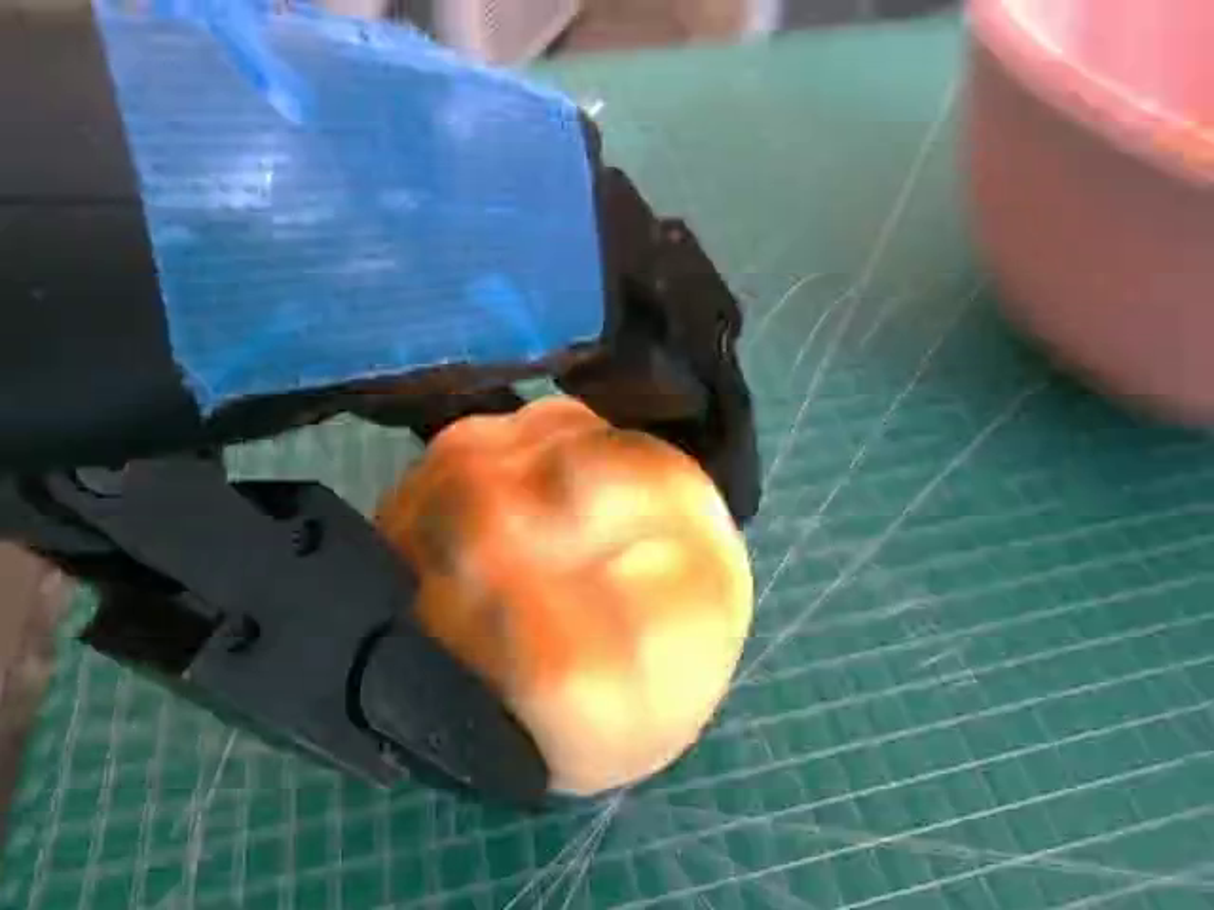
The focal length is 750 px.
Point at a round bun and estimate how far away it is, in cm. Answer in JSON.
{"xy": [575, 550], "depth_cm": 10.7}
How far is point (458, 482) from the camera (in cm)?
11.2
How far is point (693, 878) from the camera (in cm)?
14.7
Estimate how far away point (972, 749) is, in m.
0.162
